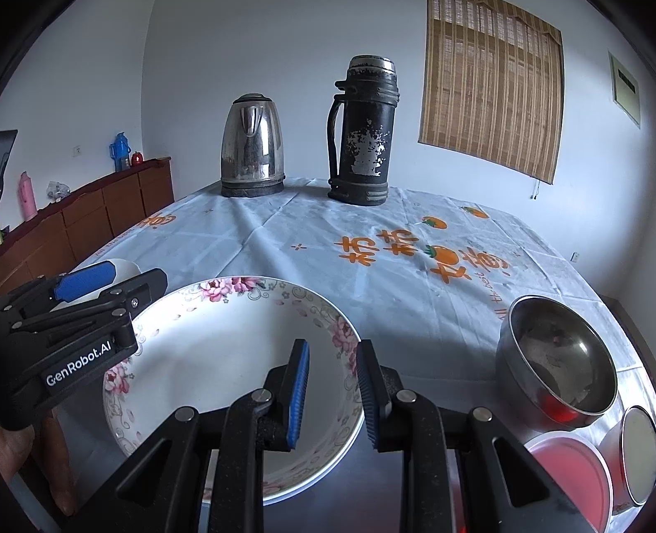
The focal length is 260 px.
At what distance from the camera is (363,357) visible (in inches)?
3.87

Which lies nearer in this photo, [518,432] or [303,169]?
[518,432]

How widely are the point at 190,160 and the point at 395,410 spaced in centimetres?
244.3

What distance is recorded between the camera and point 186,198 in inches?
21.47

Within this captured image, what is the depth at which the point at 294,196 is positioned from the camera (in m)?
0.560

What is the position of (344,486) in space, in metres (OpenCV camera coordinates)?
(0.009, 0.123, 0.103)

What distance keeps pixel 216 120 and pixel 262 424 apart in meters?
2.230

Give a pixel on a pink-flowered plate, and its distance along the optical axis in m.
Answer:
(211, 356), 0.173 m

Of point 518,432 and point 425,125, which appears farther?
point 425,125

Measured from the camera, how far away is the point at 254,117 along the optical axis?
0.467 meters

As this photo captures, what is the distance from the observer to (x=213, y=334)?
0.190 m

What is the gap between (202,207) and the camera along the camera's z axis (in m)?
0.486

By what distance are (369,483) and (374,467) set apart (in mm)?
11

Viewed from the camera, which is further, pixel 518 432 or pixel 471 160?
pixel 471 160

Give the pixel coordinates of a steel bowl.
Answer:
[560, 364]

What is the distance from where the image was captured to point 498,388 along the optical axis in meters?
0.159

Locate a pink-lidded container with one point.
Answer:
[572, 473]

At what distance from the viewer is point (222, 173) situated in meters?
0.559

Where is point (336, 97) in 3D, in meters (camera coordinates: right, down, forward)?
(0.016, -0.355, 0.449)

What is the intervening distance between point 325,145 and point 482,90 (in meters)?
1.252
